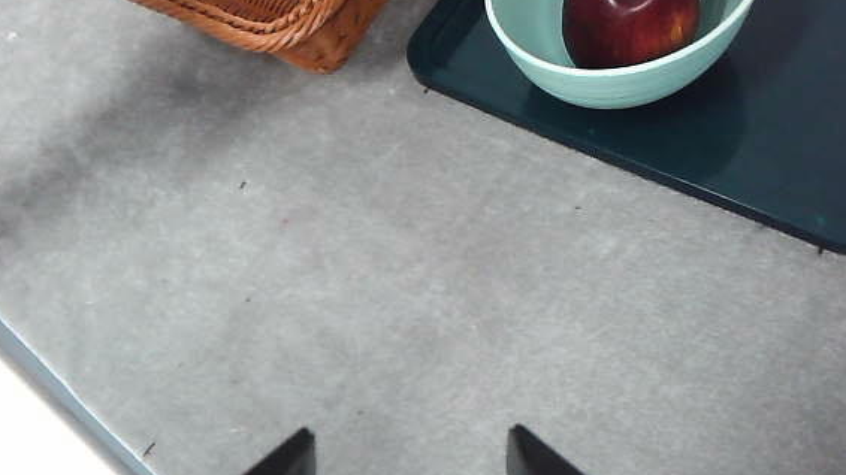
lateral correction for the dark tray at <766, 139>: Right.
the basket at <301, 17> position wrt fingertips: Left by 5.6 cm, up by 7.6 cm, forward by 27.5 cm.
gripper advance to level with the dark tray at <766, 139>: 20.6 cm.
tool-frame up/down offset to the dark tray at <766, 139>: Up by 2.4 cm.
